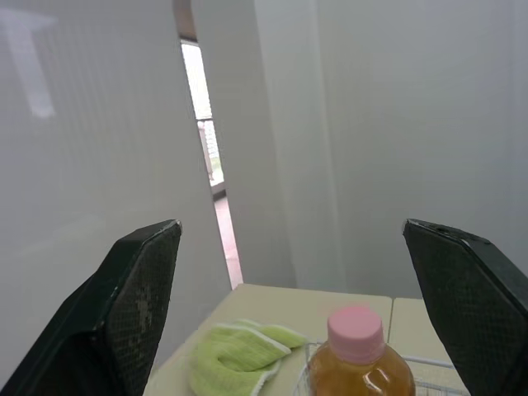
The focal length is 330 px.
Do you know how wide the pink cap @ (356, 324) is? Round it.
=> 3cm
